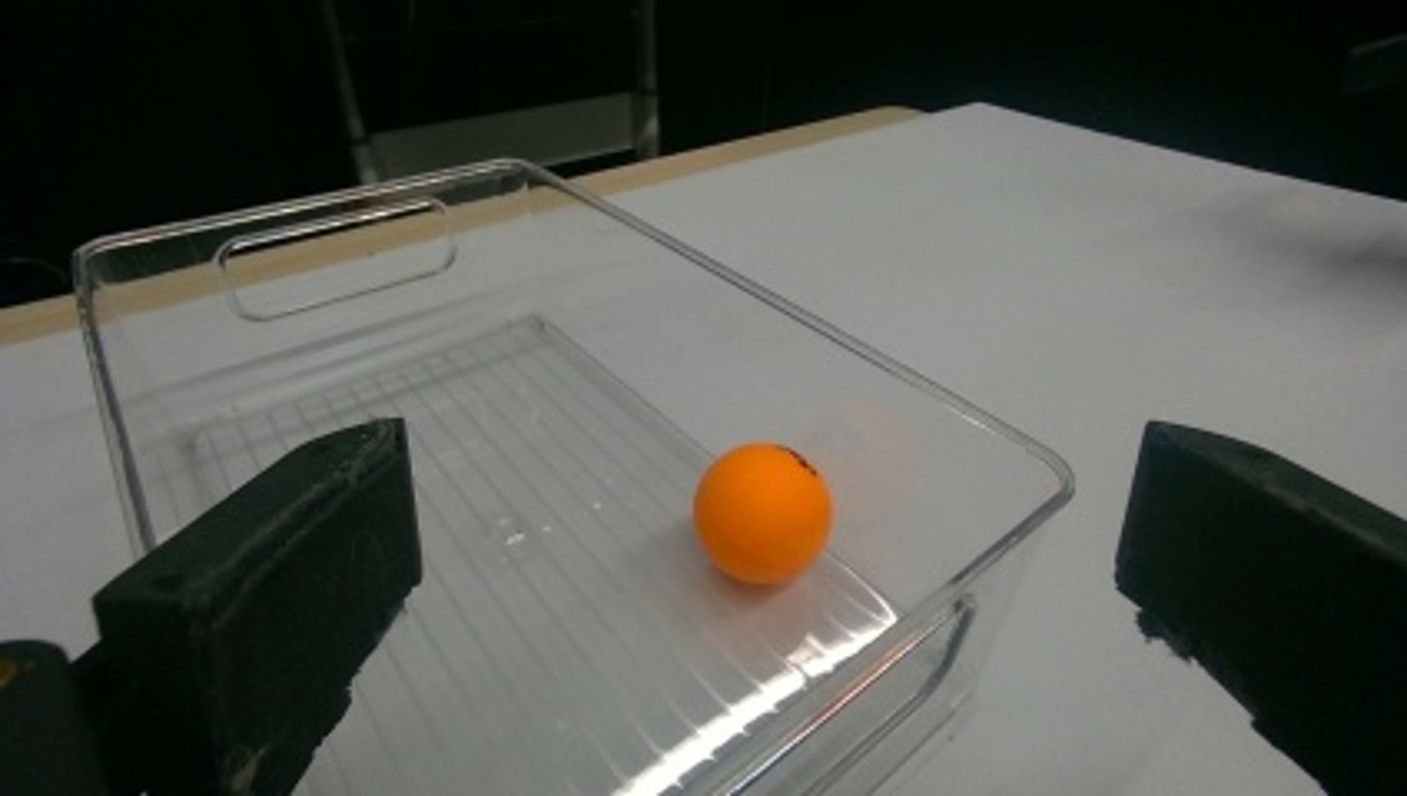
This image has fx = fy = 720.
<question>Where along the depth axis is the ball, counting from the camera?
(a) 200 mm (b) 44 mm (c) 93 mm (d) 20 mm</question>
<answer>a</answer>
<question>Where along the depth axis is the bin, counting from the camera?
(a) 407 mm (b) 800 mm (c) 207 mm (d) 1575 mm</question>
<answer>c</answer>
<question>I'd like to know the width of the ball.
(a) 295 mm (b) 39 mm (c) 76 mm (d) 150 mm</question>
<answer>b</answer>
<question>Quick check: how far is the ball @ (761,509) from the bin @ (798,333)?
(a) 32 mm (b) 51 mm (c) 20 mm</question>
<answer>b</answer>
